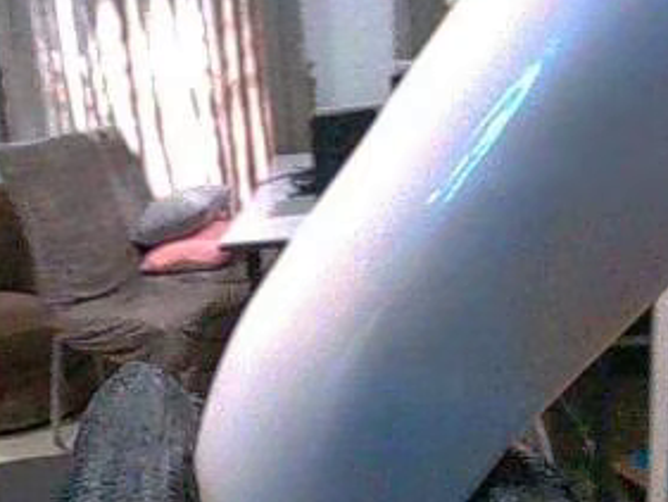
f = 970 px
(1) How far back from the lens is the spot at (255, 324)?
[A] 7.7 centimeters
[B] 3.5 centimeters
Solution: A
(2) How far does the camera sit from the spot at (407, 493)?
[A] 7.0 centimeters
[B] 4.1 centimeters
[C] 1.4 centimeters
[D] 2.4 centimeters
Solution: A
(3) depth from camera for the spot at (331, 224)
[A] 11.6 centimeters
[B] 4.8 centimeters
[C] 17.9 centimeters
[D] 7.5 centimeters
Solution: D
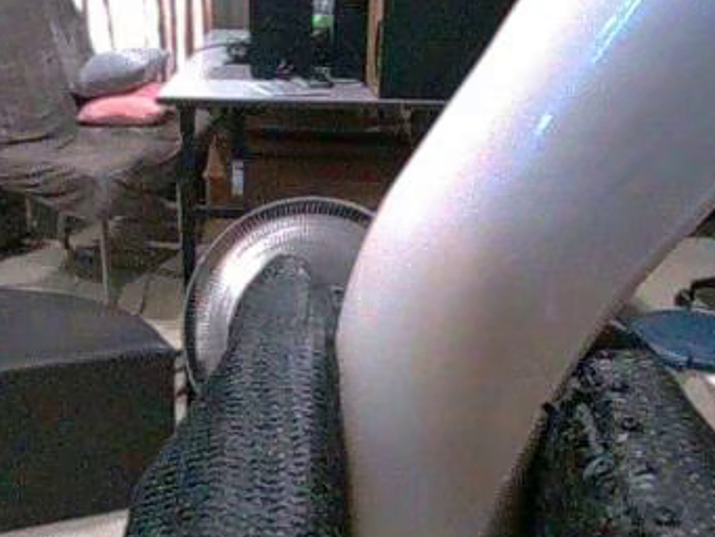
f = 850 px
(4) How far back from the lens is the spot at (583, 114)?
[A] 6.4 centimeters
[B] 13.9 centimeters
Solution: A
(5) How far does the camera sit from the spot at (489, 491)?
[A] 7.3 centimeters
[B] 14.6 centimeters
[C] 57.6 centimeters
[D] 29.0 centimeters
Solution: A
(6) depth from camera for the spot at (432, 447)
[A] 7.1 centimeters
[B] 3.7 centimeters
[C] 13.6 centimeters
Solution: A
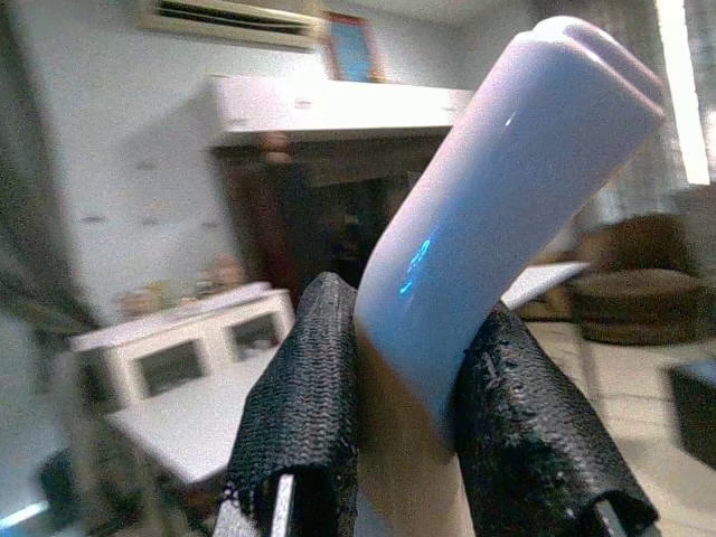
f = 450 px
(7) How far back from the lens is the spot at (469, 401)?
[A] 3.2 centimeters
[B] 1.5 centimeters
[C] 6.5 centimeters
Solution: C
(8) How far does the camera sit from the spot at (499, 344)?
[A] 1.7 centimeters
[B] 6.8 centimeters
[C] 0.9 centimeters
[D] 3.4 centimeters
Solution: B
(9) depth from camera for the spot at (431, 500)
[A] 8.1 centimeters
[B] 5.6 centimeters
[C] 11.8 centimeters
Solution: A
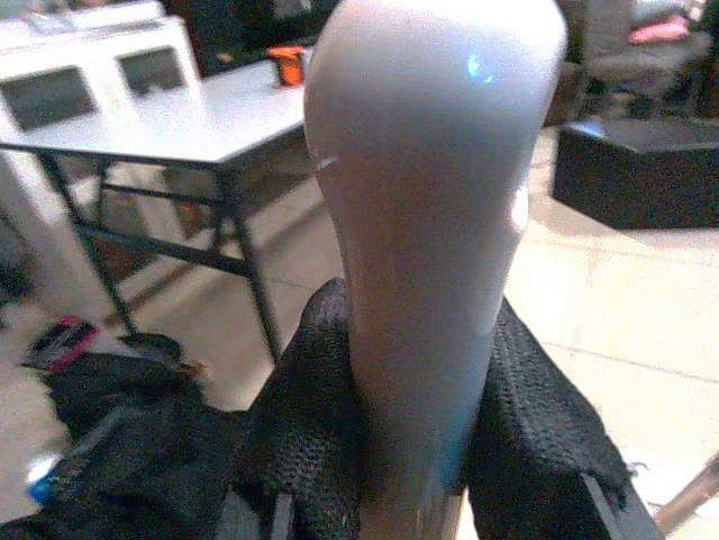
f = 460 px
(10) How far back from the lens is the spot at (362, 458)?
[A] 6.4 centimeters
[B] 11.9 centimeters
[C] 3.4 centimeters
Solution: A
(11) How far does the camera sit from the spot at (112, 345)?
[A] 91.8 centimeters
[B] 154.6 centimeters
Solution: A
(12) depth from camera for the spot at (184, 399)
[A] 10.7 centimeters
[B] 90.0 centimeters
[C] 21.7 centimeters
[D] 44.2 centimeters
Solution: B
